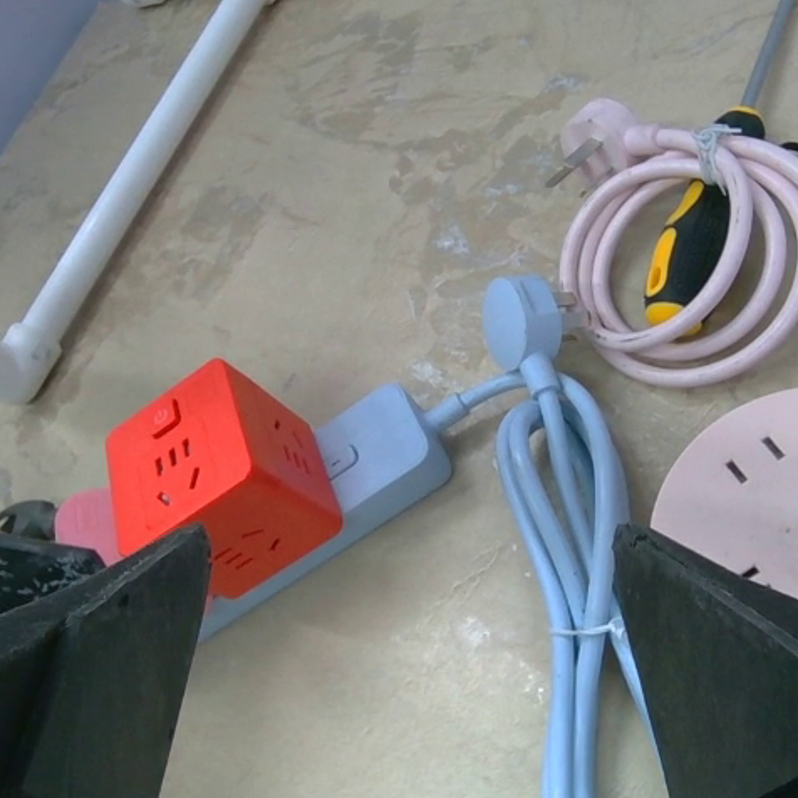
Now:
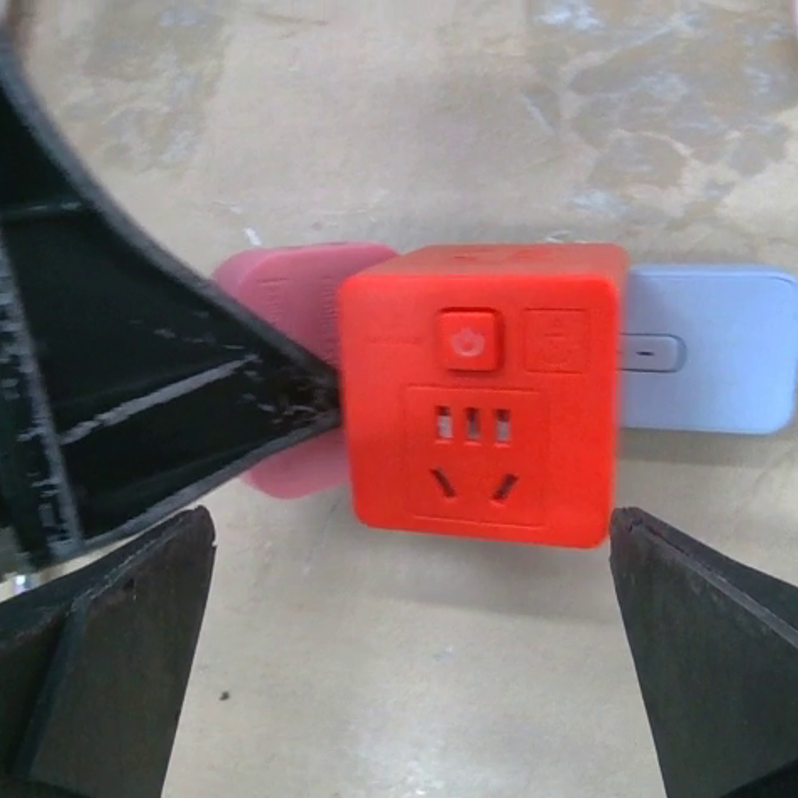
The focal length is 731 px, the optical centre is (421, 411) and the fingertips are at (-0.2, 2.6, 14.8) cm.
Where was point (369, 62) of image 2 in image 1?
[330, 254]
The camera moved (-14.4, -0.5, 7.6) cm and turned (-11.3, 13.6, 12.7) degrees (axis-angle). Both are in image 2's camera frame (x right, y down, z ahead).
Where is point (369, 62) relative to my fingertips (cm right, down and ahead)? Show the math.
Match in image 1: (330, 254)
Lens distortion: small
Without the rotation = (330, 254) rotated by (11.3, -13.6, -12.7) degrees = (78, 127)
Parallax in x = 78 - 369 = -291 px
Pixels from centre = 78 - 421 = -343 px
Depth = (focal length · move right - pixels from centre · move ahead) / parallax = (731 · (-14.4) - (-343) · 7.6) / (-291) = (-10526.4 - (-2606.8)) / (-291) = -7919.6 / (-291) = 27.2 cm
Right of the camera = (x - centre x) · depth / focal length = (369 - 421) · 27.2 / 731 = -1.9 cm
Down from the camera = (y - centre y) · depth / focal length = (62 - 411) · 27.2 / 731 = -13.0 cm
From the fingertips = (right, down, depth) - fingertips = (-1.9, -13.0, 27.2) - (-0.2, 2.6, 14.8) = (-1.7, -15.6, 12.4) cm
Would the fingertips close on that exact spot? no
